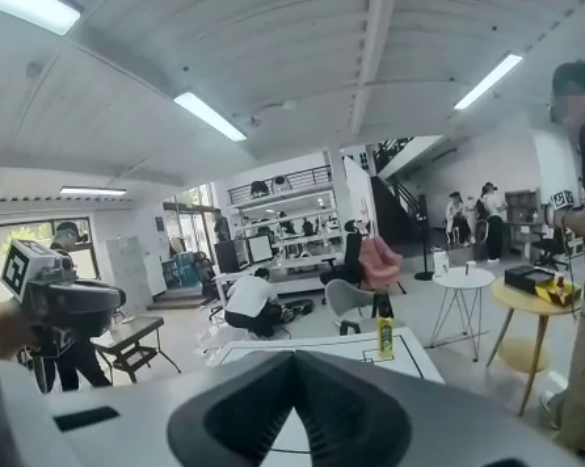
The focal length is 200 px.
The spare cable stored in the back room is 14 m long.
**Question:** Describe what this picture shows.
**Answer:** A wide-angle view from a gripper shows a bright workshop with several people, a few small tables and chairs, and a yellow-green bottle on the white table in front.

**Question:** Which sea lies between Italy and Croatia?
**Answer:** The Adriatic Sea lies between Italy and Croatia.

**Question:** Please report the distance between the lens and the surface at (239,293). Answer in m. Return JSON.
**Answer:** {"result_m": 2.05}

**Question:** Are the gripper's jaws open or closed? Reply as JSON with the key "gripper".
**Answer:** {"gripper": "closed"}

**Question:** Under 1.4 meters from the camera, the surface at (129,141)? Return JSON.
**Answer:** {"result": false}

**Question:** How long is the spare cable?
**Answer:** 14 m

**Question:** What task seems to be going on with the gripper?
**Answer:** Possibly handling a bottle on a table

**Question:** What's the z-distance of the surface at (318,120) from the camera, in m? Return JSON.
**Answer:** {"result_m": 3.00}

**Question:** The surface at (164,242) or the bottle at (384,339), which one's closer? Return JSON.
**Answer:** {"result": "bottle at (384,339)"}

